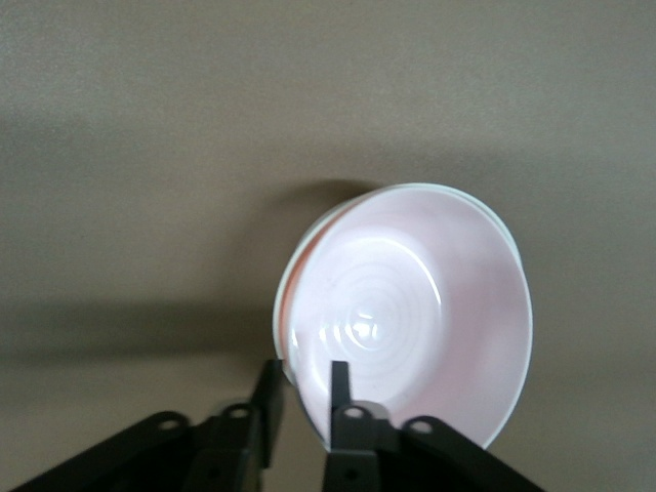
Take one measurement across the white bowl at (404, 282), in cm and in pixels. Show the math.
Actual span ≈ 11.7 cm
Edges: (275, 310), (531, 317)
Span in pixels = √((531 − 275)² + (317 − 310)²) = 256 px
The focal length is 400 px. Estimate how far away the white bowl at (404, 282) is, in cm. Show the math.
Distance from the camera = focal length × actual span ÷ span in pixels = 400 × 11.7 ÷ 256 = 18.3 cm
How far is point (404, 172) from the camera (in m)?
0.204
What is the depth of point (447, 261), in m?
0.188
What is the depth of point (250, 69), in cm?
17.6
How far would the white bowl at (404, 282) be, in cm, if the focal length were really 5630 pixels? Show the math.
Distance from the camera = focal length × actual span ÷ span in pixels = 5630 × 11.7 ÷ 256 = 257.3 cm
